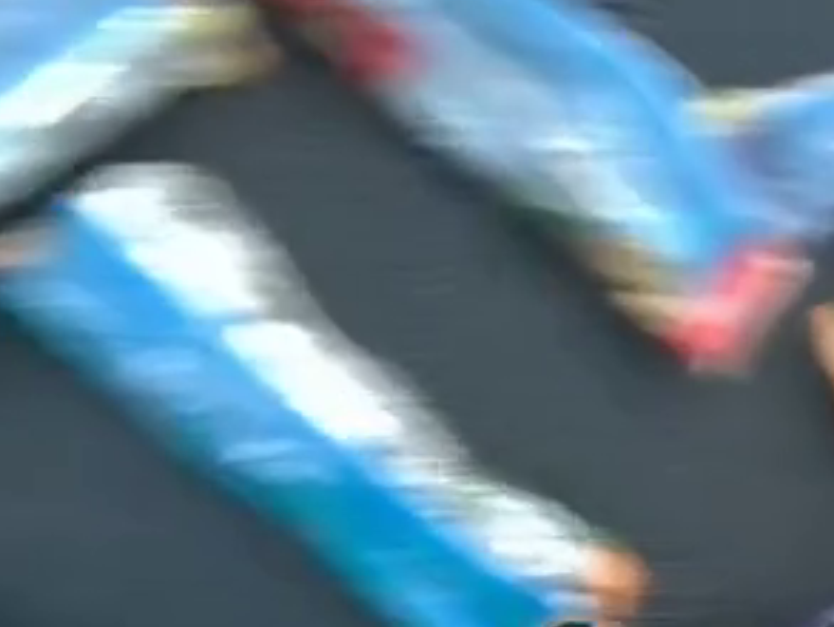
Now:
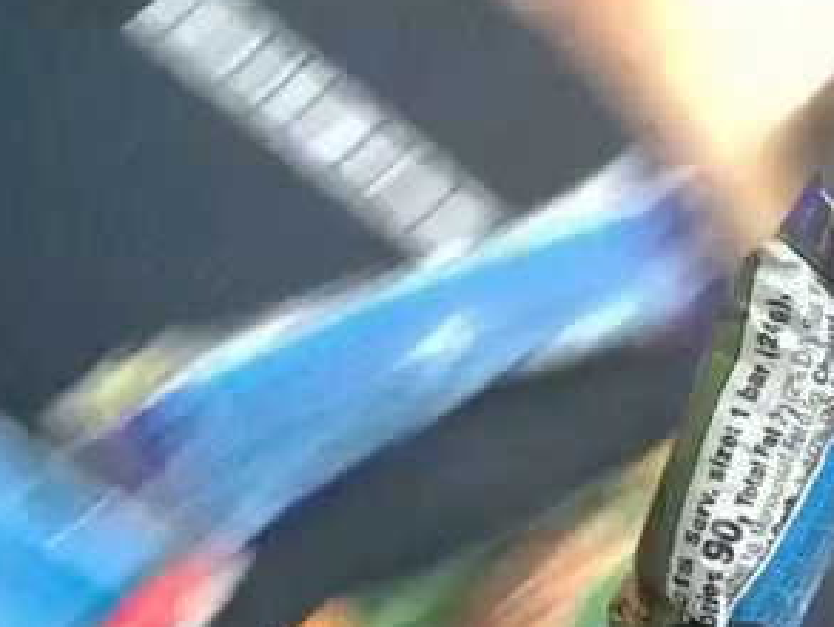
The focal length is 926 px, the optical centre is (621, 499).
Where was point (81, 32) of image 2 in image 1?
out of view
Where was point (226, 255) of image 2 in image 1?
[829, 40]
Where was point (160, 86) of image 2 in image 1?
out of view
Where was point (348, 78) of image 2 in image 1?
out of view
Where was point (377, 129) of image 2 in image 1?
out of view
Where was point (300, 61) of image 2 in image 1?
out of view
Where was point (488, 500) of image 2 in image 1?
out of view
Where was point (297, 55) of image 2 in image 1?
out of view
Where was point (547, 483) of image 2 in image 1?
out of view
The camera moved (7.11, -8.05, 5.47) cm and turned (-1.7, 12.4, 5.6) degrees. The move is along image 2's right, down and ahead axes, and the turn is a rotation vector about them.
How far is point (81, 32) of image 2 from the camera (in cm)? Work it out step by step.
Same point in image 1: out of view, so can't triangulate
Estimated depth: about 18.2 cm
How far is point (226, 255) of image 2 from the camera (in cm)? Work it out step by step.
Same point in image 1: (829, 40)
Lens distortion: small
Without the rotation = (829, 40) rotated by (1.7, -12.4, -5.6) degrees = (581, 6)
Disparity in x = 581 - 226 = 355 px
Pixels from centre = 581 - 621 = -40 px
Depth = (focal length * move right - pixels from centre * move ahead) / disparity = (926 * 7.11 - (-40) * 5.47) / 355 = (6583.86 - (-218.8)) / 355 = 6802.66 / 355 = 19.2 cm
